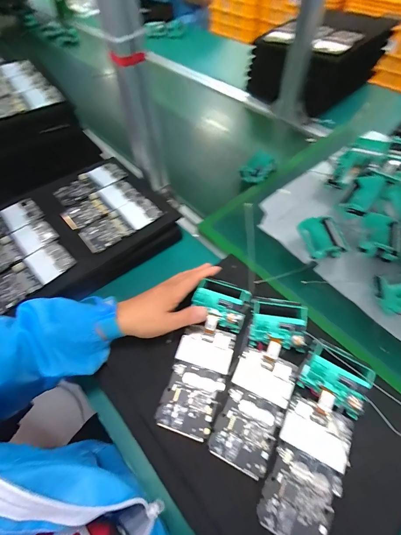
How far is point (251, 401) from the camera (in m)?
0.303
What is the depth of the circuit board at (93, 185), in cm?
53.5
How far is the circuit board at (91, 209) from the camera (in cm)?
50.1
